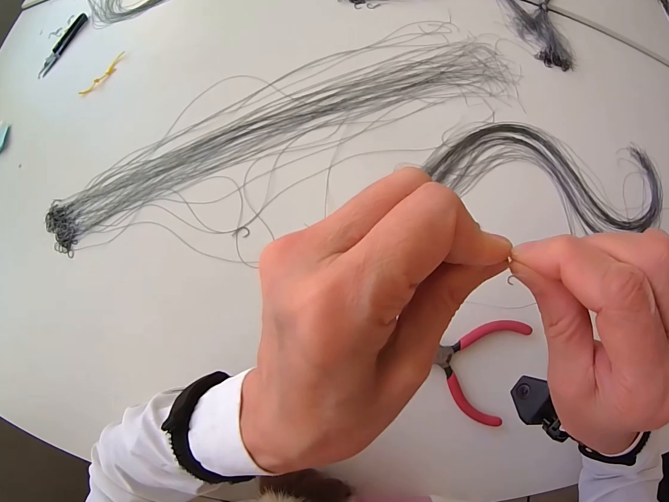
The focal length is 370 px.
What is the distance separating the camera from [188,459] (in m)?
0.15

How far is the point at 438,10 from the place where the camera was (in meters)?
0.35

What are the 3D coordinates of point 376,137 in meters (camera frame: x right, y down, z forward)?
(0.036, -0.102, 0.323)

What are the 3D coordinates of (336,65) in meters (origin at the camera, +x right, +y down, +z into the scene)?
(-0.005, -0.183, 0.337)

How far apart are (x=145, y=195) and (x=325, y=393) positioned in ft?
0.95

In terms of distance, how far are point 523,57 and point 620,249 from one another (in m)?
0.37

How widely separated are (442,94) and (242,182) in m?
0.21

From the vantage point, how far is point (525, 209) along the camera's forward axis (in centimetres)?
40.4

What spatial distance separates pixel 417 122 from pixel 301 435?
29.8cm

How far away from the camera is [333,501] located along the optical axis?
22.2 cm

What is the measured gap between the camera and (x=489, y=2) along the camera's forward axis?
14.20 inches

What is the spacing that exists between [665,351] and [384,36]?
1.244 feet

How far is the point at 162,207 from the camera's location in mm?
311

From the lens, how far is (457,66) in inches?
13.32

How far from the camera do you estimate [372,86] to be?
331mm

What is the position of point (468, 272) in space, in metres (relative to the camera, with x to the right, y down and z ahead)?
(0.044, 0.007, 0.116)

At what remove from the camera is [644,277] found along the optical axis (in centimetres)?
7.5
